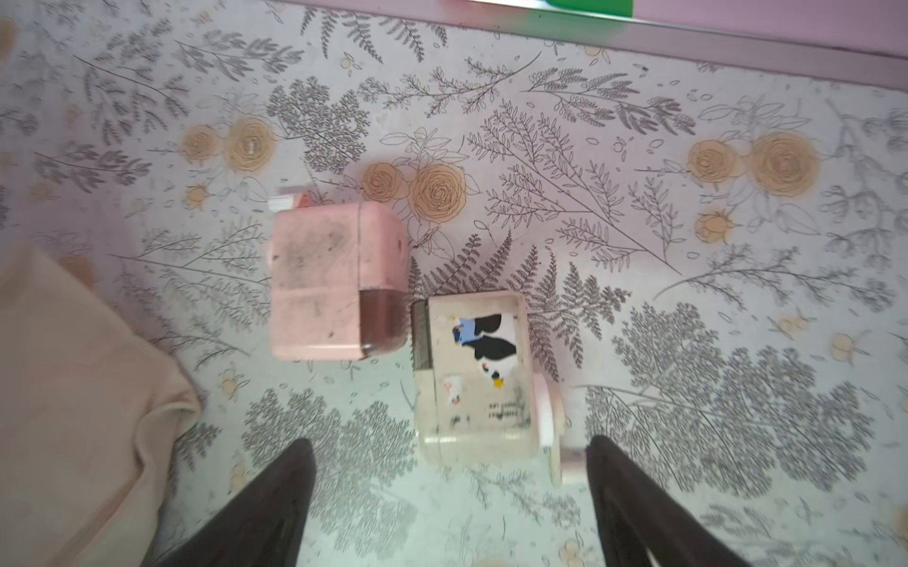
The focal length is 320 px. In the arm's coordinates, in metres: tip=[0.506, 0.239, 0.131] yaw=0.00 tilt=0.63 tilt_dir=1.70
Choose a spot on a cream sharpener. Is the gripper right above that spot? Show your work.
Cream sharpener: at (471, 379)
Going straight down, the gripper lands at: (463, 409)
Error right in the picture ≈ 0.005 m
Error up in the picture ≈ 0.013 m
Picture right, in the arm's axes = (cos(yaw), sin(yaw)) = (cos(0.00), sin(0.00)) = (1.000, 0.000)
Picture up, in the arm's axes = (-sin(yaw), cos(yaw)) = (0.000, 1.000)
Move = error right × picture right + error up × picture up = 0.005 × (1.000, 0.000) + 0.013 × (0.000, 1.000) = (0.005, 0.013) m
Target = tip + move = (0.506, 0.239) + (0.005, 0.013) = (0.511, 0.252) m
Length of the move = √(0.005² + 0.013²) = 0.014 m
Lined up (within 0.02 m)? 0.014 < 0.02, so yes
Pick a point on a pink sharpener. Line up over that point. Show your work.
Pink sharpener: at (334, 284)
Going straight down, the gripper lands at: (463, 409)
Error right in the picture ≈ -0.065 m
Error up in the picture ≈ 0.057 m
Picture right, in the arm's axes = (cos(yaw), sin(yaw)) = (cos(0.00), sin(0.00)) = (1.000, 0.000)
Picture up, in the arm's axes = (-sin(yaw), cos(yaw)) = (0.000, 1.000)
Move = error right × picture right + error up × picture up = -0.065 × (1.000, 0.000) + 0.057 × (0.000, 1.000) = (-0.065, 0.057) m
Target = tip + move = (0.506, 0.239) + (-0.065, 0.057) = (0.441, 0.296) m
Length of the move = √((-0.065)² + 0.057²) = 0.086 m
Already lined up (within 0.02 m)? 0.086 ≥ 0.02, so no
